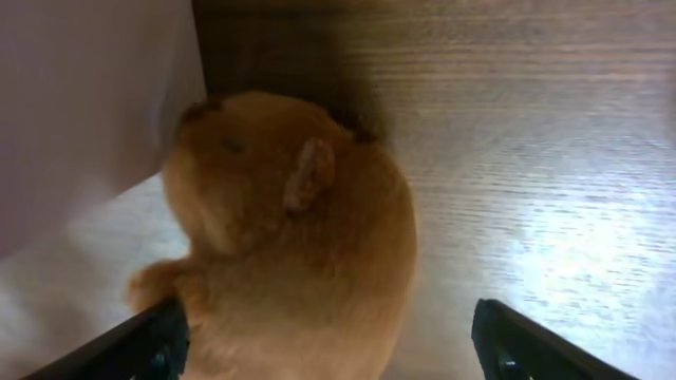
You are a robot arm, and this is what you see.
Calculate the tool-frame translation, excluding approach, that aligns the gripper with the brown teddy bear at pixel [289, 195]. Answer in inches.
left 0.5in / up 1.2in

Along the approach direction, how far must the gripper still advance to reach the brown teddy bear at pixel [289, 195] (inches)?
0.5in

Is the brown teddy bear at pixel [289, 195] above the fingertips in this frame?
yes

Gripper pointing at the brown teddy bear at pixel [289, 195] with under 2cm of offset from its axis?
no

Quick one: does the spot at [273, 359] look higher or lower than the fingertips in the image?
lower

